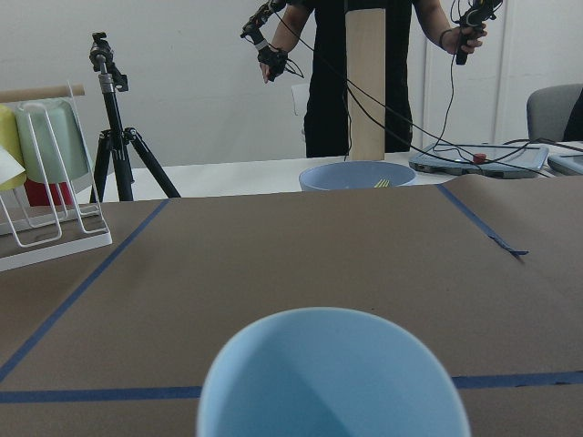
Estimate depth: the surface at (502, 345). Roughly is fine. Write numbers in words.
twenty-eight centimetres
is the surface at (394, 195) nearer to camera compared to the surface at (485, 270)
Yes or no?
no
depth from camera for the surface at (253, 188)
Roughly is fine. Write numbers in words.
one hundred three centimetres
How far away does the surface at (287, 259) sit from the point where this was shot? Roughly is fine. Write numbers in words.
forty-two centimetres
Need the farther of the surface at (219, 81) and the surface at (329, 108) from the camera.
the surface at (219, 81)
